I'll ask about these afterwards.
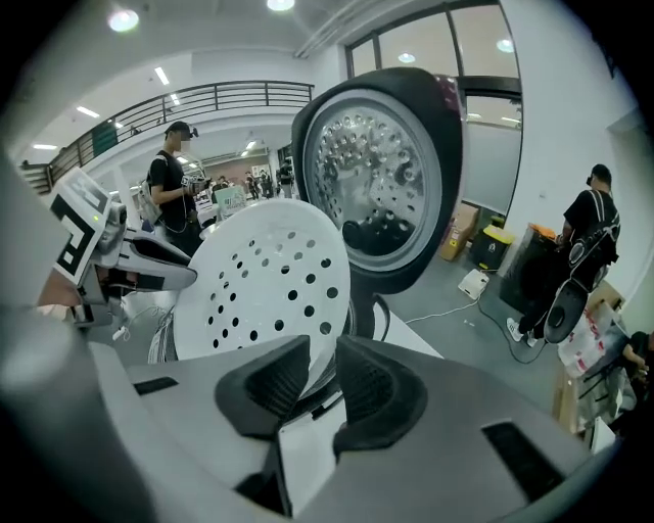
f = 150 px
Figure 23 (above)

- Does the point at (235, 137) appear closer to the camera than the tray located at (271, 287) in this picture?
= No
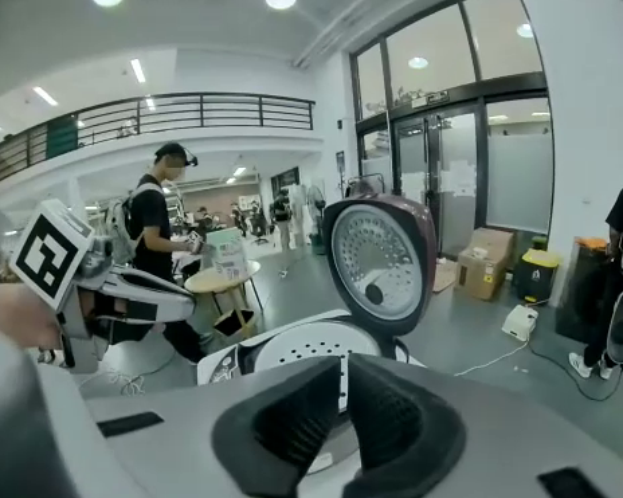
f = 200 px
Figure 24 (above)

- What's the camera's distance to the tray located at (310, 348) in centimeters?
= 44.1
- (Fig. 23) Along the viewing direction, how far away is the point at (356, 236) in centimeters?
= 22.9
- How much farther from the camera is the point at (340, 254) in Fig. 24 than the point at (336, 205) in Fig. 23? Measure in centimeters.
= 21.8
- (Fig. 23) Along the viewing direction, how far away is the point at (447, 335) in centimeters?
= 99.9
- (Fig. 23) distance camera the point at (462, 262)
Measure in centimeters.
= 170.8
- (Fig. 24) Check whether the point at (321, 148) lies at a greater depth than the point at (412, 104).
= Yes
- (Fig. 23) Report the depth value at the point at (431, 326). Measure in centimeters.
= 109.2
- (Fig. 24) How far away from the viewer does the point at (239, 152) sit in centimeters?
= 404.9
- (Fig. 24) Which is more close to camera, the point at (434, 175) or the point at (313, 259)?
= point at (434, 175)
